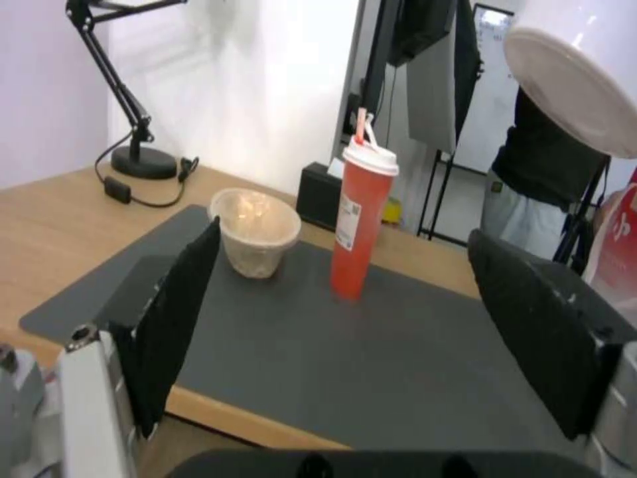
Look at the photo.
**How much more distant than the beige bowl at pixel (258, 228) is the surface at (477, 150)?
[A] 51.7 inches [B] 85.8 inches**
B

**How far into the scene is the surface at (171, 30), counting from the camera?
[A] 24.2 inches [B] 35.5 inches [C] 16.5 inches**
B

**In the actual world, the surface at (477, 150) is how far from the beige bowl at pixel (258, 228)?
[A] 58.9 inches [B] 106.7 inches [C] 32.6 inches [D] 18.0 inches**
B

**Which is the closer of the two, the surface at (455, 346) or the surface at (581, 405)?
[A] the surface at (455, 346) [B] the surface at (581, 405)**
B

